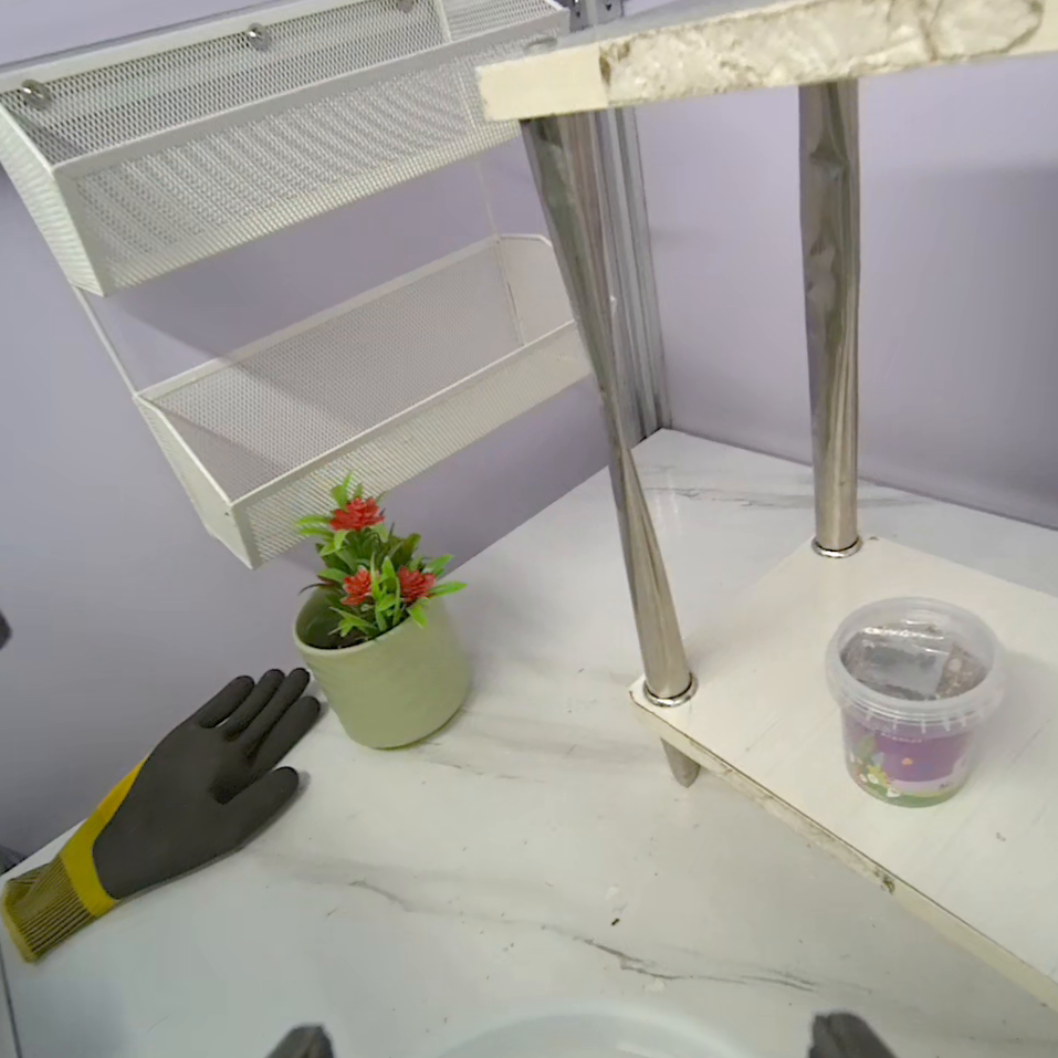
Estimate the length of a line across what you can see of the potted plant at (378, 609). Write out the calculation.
Physical size ≈ 16.3 cm
Opposite edges: (370, 497), (390, 747)
Apparent size = √((390 - 370)² + (747 - 497)²) = 251 px
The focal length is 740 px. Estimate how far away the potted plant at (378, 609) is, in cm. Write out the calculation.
Distance = focal length × physical size / apparent size = 740 × 16.3 / 251 = 48.1 cm
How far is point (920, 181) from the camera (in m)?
0.535
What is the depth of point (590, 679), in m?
0.544
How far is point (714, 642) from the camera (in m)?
0.444
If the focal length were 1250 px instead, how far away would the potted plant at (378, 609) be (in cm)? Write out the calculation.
Distance = focal length × physical size / apparent size = 1250 × 16.3 / 251 = 81.2 cm
